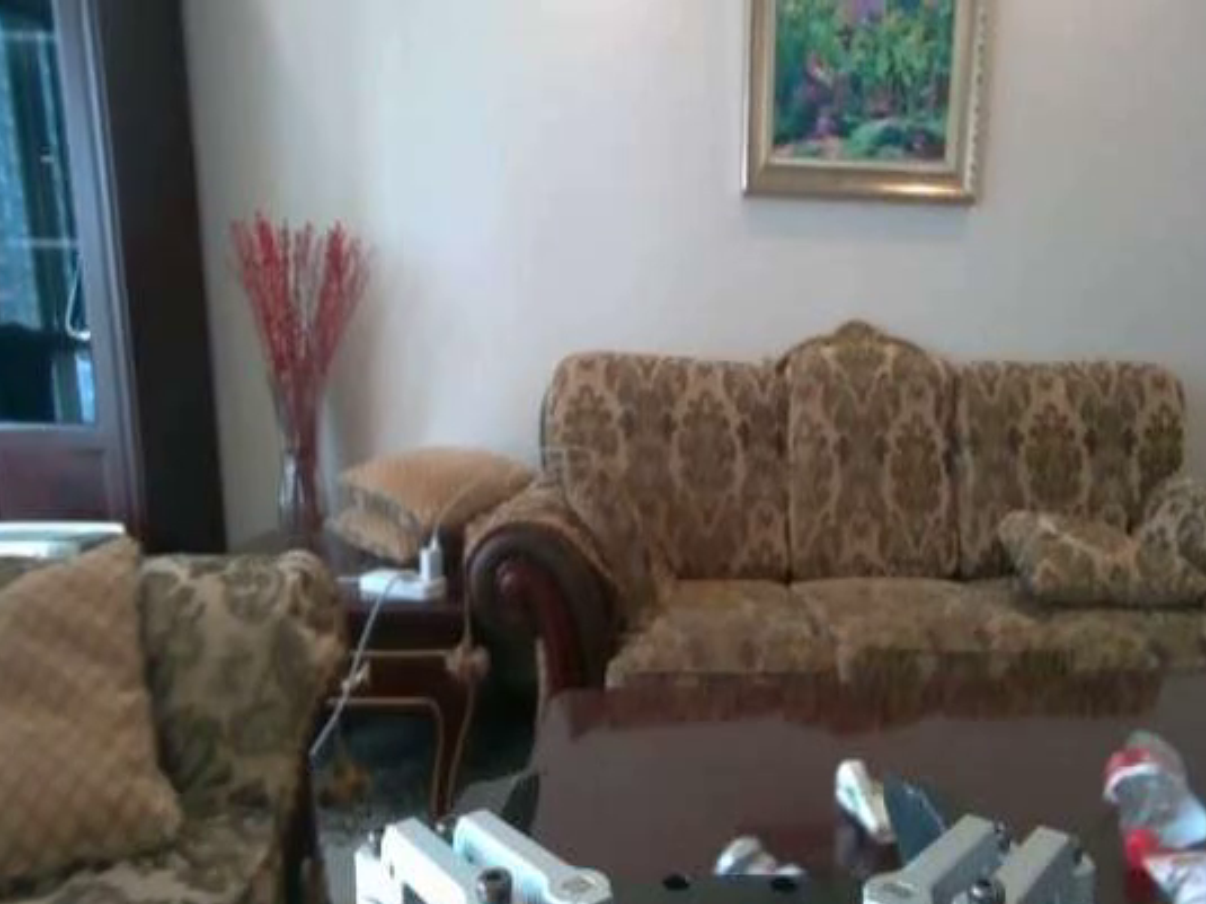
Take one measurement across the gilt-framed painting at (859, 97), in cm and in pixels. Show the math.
Actual size ≈ 80.7 cm
Edge pixels: (746, 94), (983, 101)
Size in the image = sqrt((983 - 746)^2 + (101 - 94)^2) = 237 px
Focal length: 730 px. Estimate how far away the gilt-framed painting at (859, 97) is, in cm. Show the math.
Depth = focal length * actual size / size in the image = 730 * 80.7 / 237 = 248.6 cm
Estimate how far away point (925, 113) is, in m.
2.48
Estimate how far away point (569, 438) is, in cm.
222.9
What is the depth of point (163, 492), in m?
2.20
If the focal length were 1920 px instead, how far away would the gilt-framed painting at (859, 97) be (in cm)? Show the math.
Depth = focal length * actual size / size in the image = 1920 * 80.7 / 237 = 653.8 cm
